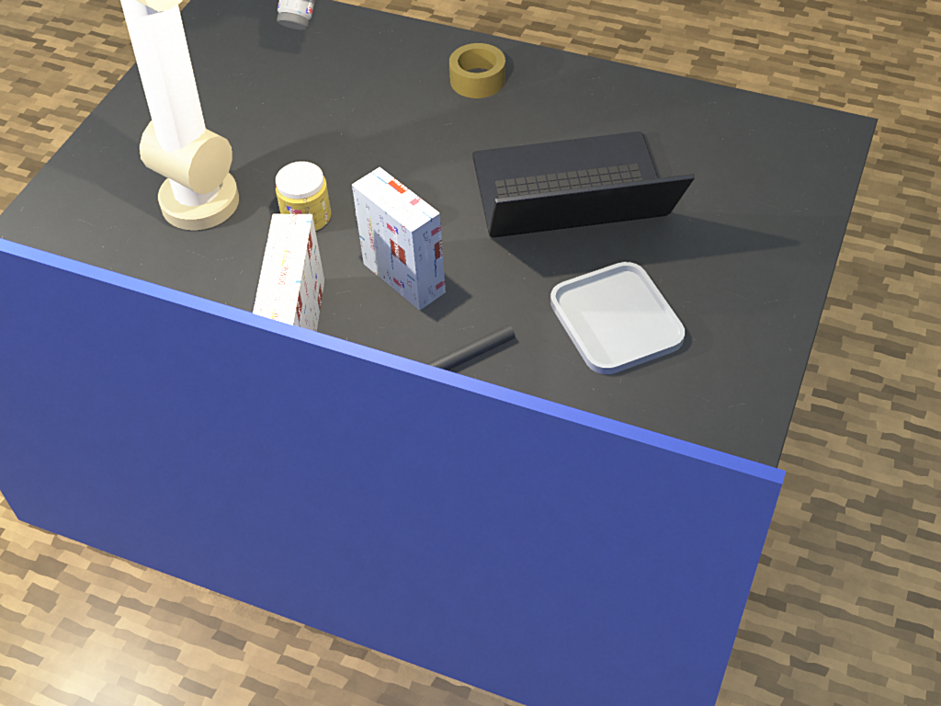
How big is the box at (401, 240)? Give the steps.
True size ≈ 21.5 cm
Edge pixels: (392, 177), (411, 303)
Size in pixels = √((411 − 392)² + (303 − 177)²) = 127 px
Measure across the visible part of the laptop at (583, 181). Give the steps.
True size ≈ 32.2 cm
Edge pixels: (481, 194), (656, 172)
Size in pixels = √((656 − 481)² + (194 − 172)²) = 176 px
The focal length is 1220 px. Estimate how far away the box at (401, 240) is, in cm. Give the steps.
Depth = focal length × true size ÷ size in pixels = 1220 × 21.5 ÷ 127 = 206.5 cm
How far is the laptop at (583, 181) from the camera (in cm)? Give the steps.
Depth = focal length × true size ÷ size in pixels = 1220 × 32.2 ÷ 176 = 223.2 cm
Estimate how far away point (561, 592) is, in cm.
188.4
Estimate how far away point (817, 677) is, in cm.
229.0
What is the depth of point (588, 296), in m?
2.050
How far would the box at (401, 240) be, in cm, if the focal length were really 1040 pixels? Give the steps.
Depth = focal length × true size ÷ size in pixels = 1040 × 21.5 ÷ 127 = 176.1 cm
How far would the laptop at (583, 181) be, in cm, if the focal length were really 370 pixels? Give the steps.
Depth = focal length × true size ÷ size in pixels = 370 × 32.2 ÷ 176 = 67.7 cm
